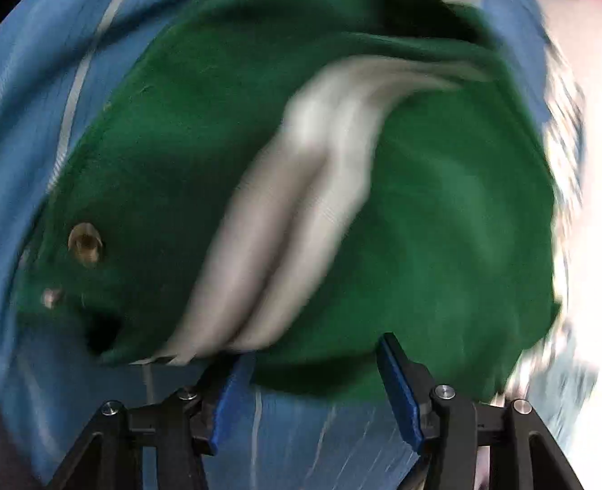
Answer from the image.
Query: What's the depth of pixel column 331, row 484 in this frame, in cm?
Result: 19.4cm
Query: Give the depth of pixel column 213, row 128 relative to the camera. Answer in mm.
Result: 83mm
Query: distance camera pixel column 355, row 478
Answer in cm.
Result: 21.2cm
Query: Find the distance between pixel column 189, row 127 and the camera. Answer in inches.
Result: 3.2in
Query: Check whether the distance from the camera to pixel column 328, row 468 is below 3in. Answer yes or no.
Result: no
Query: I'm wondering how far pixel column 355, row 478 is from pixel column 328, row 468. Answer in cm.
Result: 7.3cm
